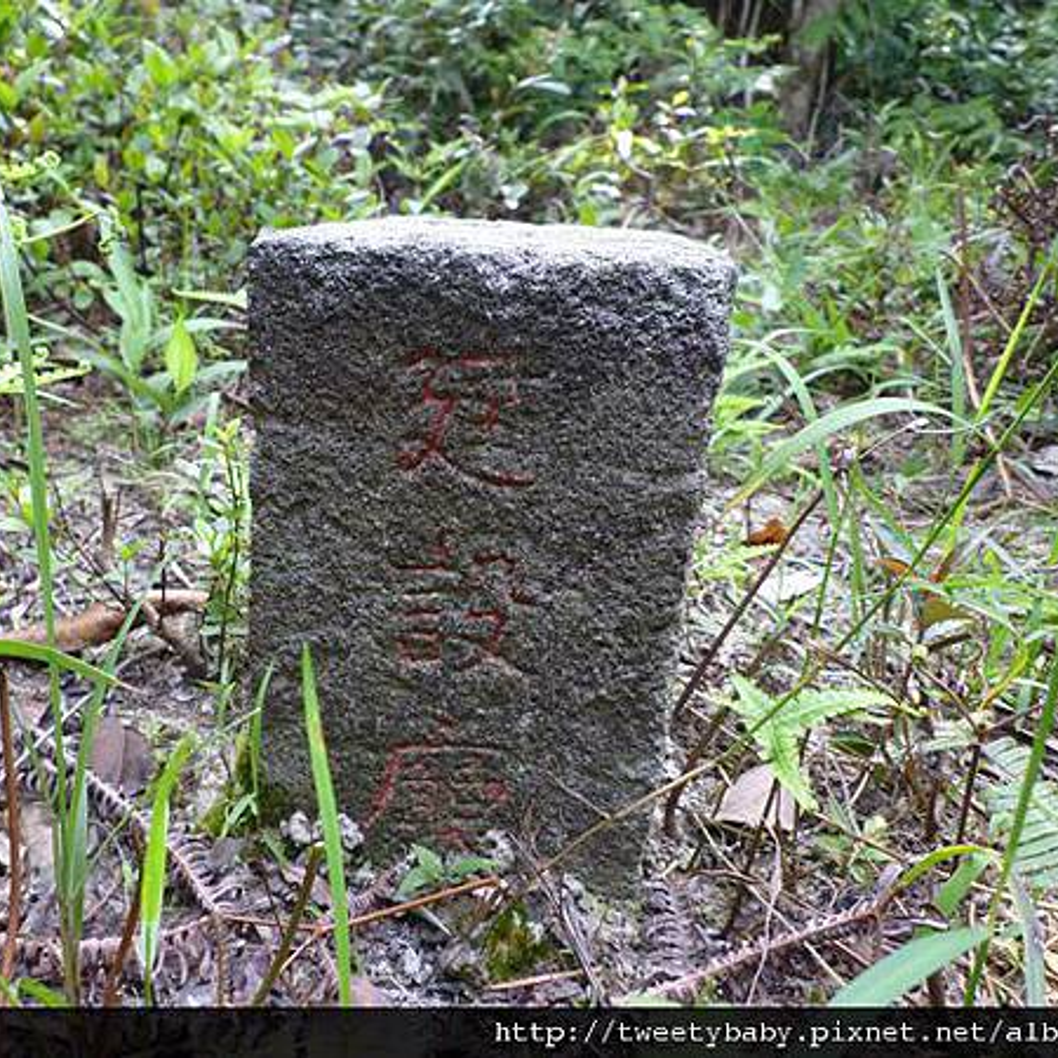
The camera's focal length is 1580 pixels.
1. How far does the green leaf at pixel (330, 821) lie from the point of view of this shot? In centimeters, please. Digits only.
41.1
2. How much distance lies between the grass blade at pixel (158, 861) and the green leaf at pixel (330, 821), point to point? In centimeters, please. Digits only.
5.2
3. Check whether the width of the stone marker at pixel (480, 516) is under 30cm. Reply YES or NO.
YES
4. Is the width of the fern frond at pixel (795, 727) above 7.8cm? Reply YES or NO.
NO
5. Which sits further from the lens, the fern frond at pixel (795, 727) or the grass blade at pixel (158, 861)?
fern frond
